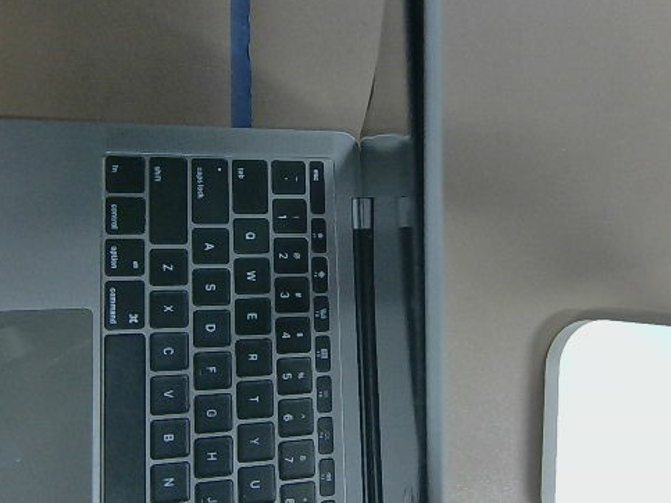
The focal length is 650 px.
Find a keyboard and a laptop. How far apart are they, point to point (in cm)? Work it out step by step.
Keyboard: pixel (220, 339), depth ≈ 29.9 cm
Laptop: pixel (189, 384), depth ≈ 29.3 cm
Difference across the image ≈ 2.3 cm
Depth difference = 29.9 - 29.3 = 0.6 cm
Distance = √(difference across the image² + depth difference²) = √(2.3² + 0.6²) = 2.4 cm
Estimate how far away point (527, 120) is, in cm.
36.4
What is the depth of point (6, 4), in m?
0.296
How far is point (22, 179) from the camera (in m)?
0.286
